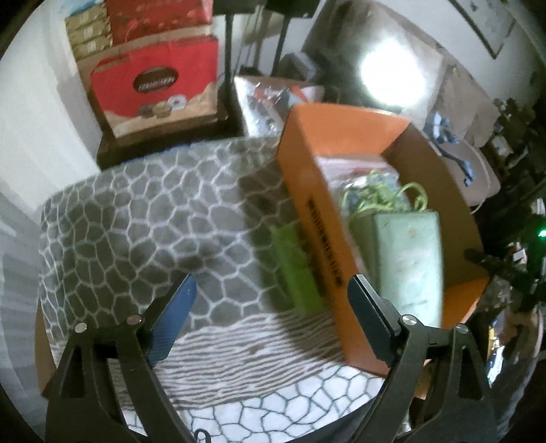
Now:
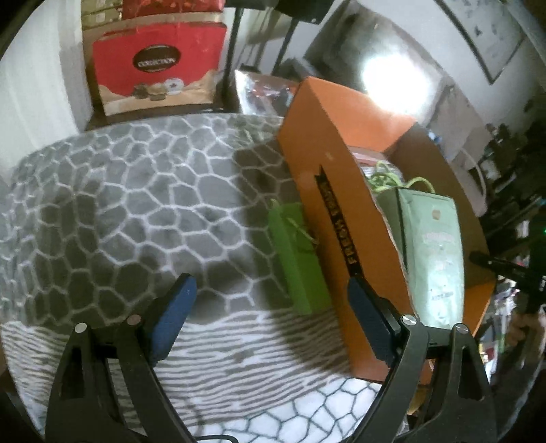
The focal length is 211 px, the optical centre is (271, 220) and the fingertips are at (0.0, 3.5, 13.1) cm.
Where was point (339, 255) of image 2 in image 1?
[327, 268]
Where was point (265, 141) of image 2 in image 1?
[265, 164]
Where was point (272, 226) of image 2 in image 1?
[275, 244]
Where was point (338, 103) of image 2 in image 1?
[327, 123]
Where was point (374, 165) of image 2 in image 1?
[368, 173]
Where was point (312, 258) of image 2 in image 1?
[306, 272]
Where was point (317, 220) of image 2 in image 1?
[311, 236]
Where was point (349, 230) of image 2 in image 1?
[332, 251]
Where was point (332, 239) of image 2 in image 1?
[322, 255]
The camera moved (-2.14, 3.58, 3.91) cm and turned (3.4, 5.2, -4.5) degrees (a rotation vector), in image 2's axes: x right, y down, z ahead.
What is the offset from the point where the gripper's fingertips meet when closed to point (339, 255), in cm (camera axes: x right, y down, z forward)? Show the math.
Same point in image 1: (327, 268)
Lens distortion: small
Corrected for the turn = (327, 268) rotated by (-3.4, -5.2, 4.5) degrees = (303, 284)
Disparity in x = 303 − 339 = -36 px
Pixels from centre = 303 − 271 = 32 px
Depth = (focal length × move right − pixels from centre × move ahead) / disparity = (211 × (-2.14) − 32 × 3.91) / (-36) = (-451.54 − 125.12) / (-36) = -576.66 / (-36) = 16.0 cm
Right of the camera ≈ 5.4 cm
Down from the camera ≈ 2.8 cm
Offset = (right, down, depth) − fingertips = (5.4, 2.8, 16.0) − (0.0, 3.5, 13.1) = (5.4, -0.7, 2.9) cm
Between the fingers? no
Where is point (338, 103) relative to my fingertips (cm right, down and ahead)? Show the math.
Same point in image 1: (327, 123)
Lens distortion: too large to triangulate
Estimated depth ≈ 22.4 cm
Right of the camera ≈ 8.4 cm
Down from the camera ≈ -14.6 cm
Offset = (right, down, depth) − fingertips = (8.4, -14.6, 22.4) − (0.0, 3.5, 13.1) = (8.4, -18.1, 9.3) cm
Between the fingers? no
